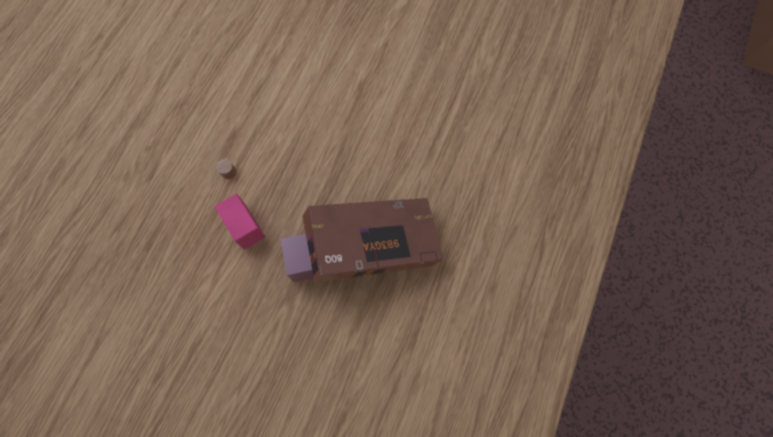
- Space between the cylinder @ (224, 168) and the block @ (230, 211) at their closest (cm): 4.1 cm
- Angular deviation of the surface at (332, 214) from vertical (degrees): 67 degrees
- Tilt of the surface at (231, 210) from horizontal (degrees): 0 degrees
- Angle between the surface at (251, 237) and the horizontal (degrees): 89 degrees
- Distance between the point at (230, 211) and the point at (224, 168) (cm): 7.1 cm
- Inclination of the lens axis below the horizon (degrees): 73 degrees
